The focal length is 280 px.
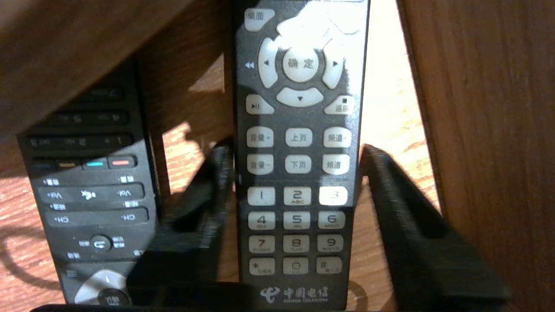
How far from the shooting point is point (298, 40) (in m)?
0.093

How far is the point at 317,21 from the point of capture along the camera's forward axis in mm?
95
